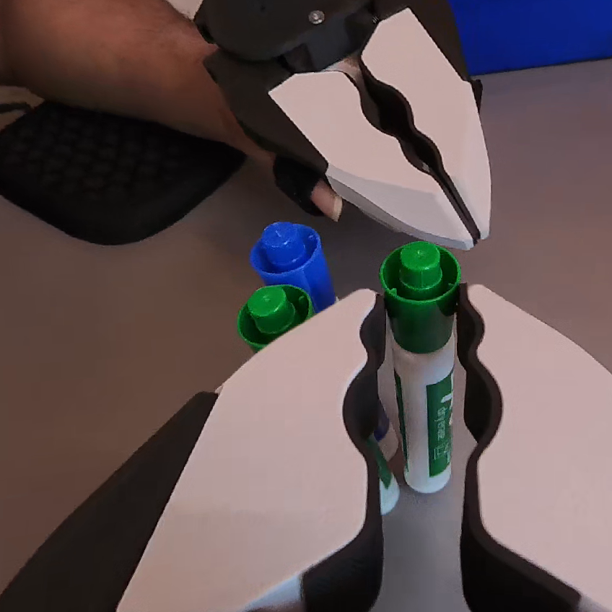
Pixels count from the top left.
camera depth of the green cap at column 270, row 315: 13.5 cm
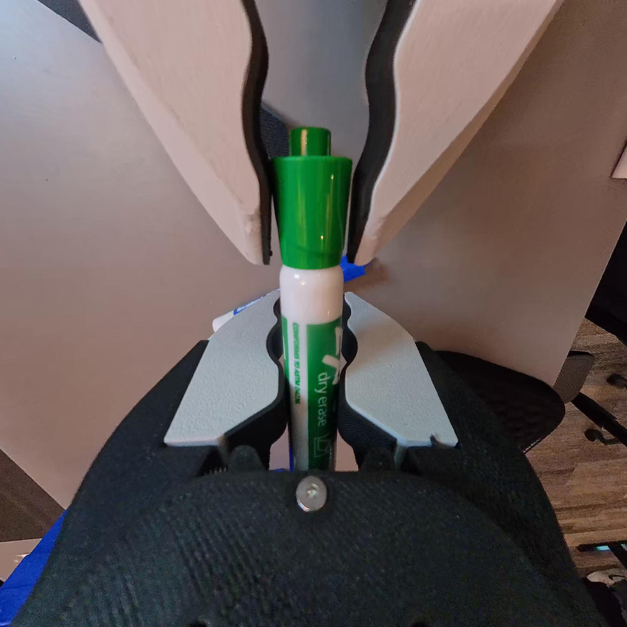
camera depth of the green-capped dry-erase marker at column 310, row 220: 5.5 cm
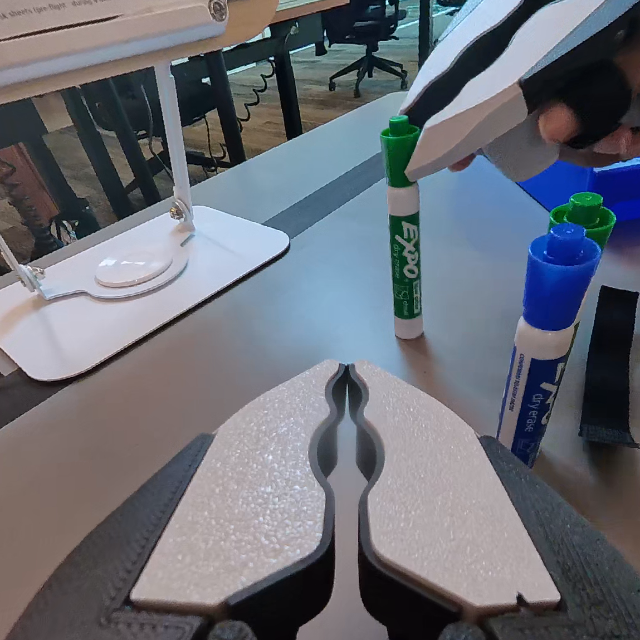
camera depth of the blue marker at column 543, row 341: 13.8 cm
